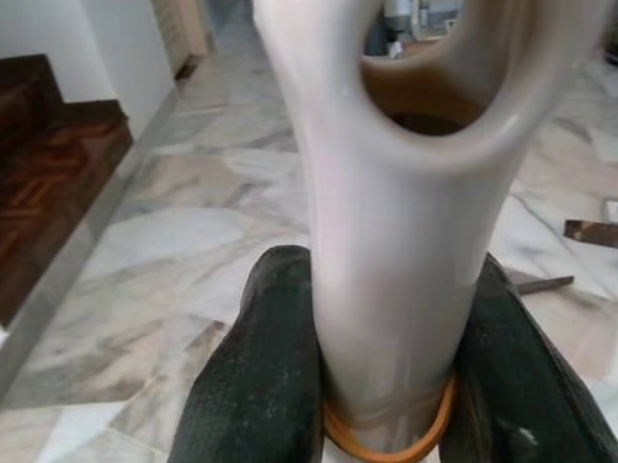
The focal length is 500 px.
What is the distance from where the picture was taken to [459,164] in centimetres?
6.3

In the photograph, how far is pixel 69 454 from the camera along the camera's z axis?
92.6 centimetres

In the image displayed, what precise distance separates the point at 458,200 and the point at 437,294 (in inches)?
0.53

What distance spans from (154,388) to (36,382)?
0.864 feet

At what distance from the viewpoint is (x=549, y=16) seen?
6.5cm

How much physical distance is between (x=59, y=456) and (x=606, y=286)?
3.797 feet

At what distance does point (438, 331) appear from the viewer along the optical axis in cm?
5.9

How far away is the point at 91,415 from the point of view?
98.6 cm

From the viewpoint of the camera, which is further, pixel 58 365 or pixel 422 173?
pixel 58 365

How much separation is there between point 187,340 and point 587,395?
1102 millimetres

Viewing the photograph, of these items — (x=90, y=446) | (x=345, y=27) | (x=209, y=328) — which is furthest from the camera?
(x=209, y=328)

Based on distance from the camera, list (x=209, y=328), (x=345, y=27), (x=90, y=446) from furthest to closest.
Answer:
1. (x=209, y=328)
2. (x=90, y=446)
3. (x=345, y=27)

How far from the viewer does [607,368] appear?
0.910m

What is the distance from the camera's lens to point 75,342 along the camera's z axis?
1147 millimetres

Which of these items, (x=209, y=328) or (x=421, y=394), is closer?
(x=421, y=394)

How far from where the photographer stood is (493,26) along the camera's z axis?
7.1cm

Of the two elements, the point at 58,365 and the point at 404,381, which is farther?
the point at 58,365

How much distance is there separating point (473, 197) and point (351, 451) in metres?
0.039

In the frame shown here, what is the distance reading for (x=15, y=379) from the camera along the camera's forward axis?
107.9cm

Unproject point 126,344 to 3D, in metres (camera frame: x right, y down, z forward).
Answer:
(-0.402, 0.249, 1.124)

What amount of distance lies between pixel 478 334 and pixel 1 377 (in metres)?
1.201

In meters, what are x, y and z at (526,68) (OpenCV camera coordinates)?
(0.031, -0.023, 0.070)

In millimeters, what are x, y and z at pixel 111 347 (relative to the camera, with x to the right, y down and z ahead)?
(-432, 256, 1119)
